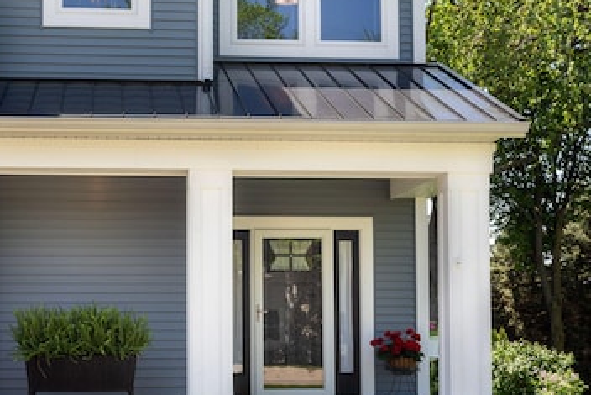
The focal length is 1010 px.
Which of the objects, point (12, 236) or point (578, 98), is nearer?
point (12, 236)

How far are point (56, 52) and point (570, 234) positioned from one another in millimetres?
17341

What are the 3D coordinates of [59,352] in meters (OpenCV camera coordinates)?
(-2.07, 1.36, 8.73)

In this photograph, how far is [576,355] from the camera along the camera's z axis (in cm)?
2407

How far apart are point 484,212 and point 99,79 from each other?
4.00 metres

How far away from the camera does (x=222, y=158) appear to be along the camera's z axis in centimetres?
903

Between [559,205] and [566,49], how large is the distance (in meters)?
4.67

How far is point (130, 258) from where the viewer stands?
10.2 metres

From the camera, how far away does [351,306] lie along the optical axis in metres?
11.3

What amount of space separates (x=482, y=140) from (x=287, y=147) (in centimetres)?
173

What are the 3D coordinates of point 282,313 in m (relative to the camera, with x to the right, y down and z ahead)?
(-0.14, 1.29, 11.26)

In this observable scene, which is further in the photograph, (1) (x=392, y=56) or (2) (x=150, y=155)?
(1) (x=392, y=56)

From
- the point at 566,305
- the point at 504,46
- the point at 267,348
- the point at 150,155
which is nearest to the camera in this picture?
the point at 150,155

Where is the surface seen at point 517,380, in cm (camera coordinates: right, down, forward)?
(265, 219, 1233)

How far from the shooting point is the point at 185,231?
10.4 m

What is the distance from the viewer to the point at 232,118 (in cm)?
873

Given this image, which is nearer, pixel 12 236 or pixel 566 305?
pixel 12 236

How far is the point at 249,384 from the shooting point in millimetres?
11097

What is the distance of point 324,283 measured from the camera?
11.3 metres

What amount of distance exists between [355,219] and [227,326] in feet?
9.38

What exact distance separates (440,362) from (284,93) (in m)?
2.94

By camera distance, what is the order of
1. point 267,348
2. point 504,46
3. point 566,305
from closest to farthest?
point 267,348 → point 504,46 → point 566,305

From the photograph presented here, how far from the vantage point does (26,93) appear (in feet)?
31.2
